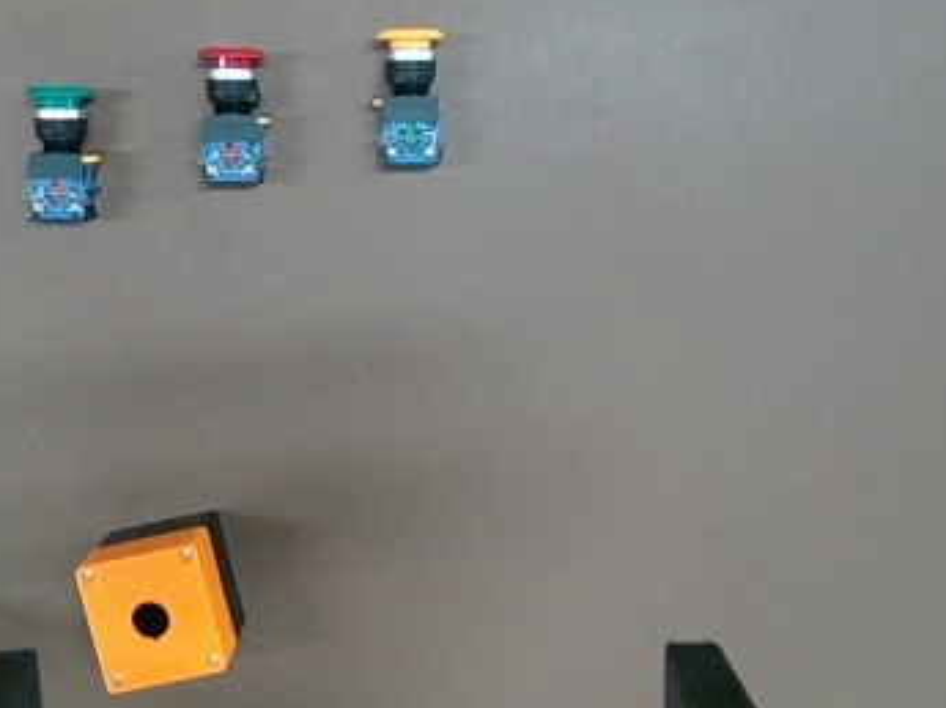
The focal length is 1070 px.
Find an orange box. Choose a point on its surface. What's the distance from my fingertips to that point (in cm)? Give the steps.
Where the fingertips would meet: at (352, 665), depth ≈ 16.4 cm
Orange box: at (157, 588), depth ≈ 60.2 cm
Ahead = object depth - fingertip depth = 60.2 - 16.4 = 43.8 cm
Right of the fingertips ≈ -14.0 cm
Down from the fingertips ≈ 11.6 cm
Total distance = √(ahead² + right² + down²) = √(43.8² + (-14.0)² + 11.6²) = 47.4 cm
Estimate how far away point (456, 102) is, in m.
0.632
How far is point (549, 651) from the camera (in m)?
0.669
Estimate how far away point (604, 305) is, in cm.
64.4
